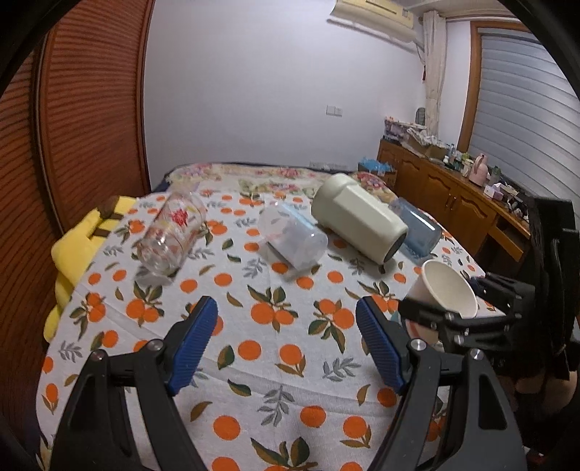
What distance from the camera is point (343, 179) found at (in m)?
0.318

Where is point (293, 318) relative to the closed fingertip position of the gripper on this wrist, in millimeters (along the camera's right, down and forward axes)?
(6, 44, 85)

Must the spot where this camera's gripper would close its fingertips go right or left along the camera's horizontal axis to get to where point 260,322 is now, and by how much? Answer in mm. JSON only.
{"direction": "left", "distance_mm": 26}

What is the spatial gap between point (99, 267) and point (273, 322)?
24.2cm

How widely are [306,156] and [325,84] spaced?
785 millimetres

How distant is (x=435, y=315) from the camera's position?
12.8cm

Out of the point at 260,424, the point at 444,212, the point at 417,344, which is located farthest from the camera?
the point at 444,212

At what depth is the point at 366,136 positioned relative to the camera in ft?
6.833

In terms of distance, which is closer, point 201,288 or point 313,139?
point 201,288

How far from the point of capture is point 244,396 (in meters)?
0.144

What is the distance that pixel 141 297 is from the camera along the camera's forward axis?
0.201m

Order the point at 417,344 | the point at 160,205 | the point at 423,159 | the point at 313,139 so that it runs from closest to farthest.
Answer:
1. the point at 417,344
2. the point at 160,205
3. the point at 423,159
4. the point at 313,139

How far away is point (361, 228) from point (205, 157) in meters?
2.096

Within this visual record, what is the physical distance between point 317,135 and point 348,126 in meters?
0.338

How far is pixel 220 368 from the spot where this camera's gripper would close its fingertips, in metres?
0.097

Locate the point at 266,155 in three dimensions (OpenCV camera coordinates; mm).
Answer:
(-209, -839, 2091)

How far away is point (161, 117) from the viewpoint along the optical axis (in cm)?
164.0

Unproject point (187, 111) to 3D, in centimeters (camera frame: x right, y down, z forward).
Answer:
(-94.1, -121.1, 166.9)

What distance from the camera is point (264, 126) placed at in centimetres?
190.8

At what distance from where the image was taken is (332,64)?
62.20 inches

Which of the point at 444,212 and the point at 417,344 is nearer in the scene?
the point at 417,344

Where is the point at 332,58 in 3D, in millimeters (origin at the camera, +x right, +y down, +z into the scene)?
(417, -1714, 1538)

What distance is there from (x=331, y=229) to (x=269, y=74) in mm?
1938

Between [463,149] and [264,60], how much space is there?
77.49 inches

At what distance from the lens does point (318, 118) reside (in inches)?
75.62

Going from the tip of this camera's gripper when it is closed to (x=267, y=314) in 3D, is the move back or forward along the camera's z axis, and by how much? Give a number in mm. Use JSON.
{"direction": "forward", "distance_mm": 85}

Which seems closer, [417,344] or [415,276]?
[417,344]
